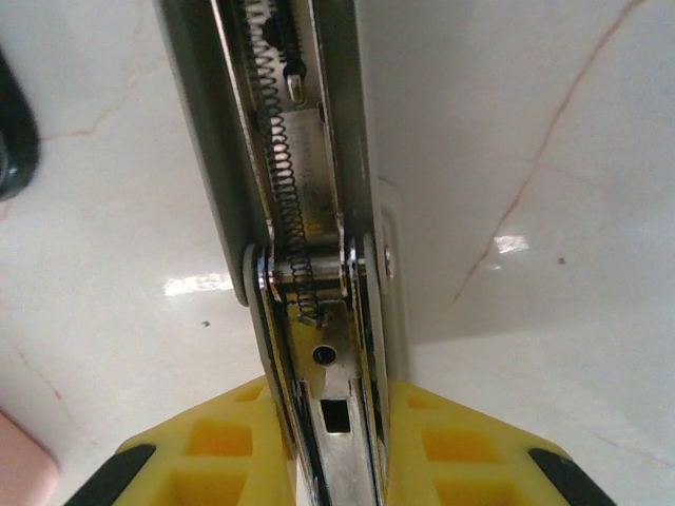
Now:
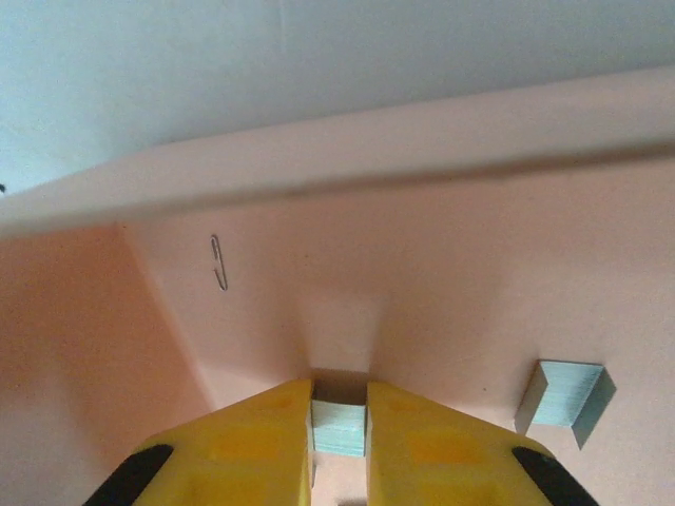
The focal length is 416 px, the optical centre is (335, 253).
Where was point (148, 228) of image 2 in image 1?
out of view
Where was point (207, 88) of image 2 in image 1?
out of view
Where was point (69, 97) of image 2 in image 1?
out of view
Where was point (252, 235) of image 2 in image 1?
out of view
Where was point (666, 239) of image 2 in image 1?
out of view
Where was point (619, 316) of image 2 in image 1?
out of view
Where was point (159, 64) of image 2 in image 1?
out of view
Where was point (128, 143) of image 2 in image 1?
out of view
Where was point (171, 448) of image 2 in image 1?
on the gripper
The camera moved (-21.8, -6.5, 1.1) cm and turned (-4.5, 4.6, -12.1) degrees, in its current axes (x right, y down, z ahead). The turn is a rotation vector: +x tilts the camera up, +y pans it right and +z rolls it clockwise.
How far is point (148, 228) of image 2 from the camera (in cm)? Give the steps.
Match in image 1: out of view, so can't triangulate
Depth by eye ≈ 7.6 cm
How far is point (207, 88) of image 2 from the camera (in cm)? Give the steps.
Match in image 1: out of view, so can't triangulate
Depth by eye ≈ 6.1 cm
